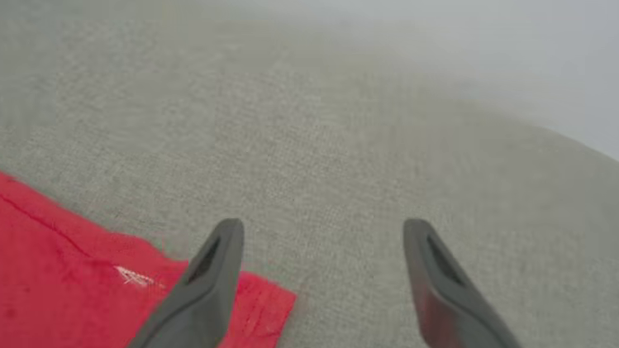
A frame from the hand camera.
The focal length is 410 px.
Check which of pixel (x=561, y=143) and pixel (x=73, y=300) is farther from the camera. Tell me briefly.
That would be pixel (x=561, y=143).
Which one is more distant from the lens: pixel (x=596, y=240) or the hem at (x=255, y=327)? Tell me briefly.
The more distant is pixel (x=596, y=240).
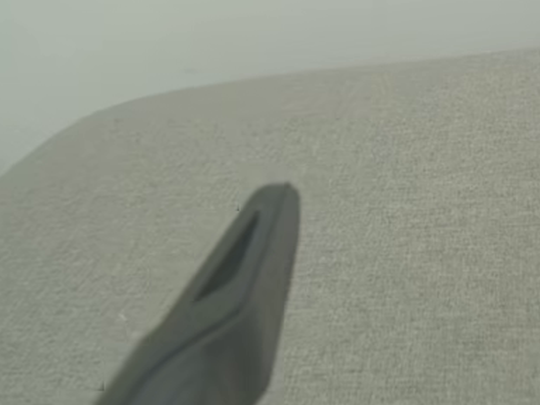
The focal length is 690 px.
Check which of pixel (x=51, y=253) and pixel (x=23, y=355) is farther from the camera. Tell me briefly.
That would be pixel (x=51, y=253).
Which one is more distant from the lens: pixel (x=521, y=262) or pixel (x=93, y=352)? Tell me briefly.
The more distant is pixel (x=93, y=352).
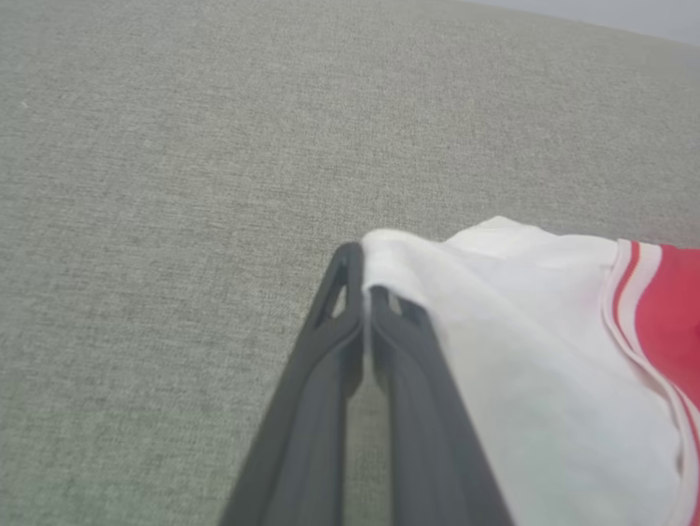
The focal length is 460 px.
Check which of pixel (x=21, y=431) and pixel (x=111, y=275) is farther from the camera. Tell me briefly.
That would be pixel (x=111, y=275).
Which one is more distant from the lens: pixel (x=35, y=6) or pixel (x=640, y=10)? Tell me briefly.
The more distant is pixel (x=640, y=10).
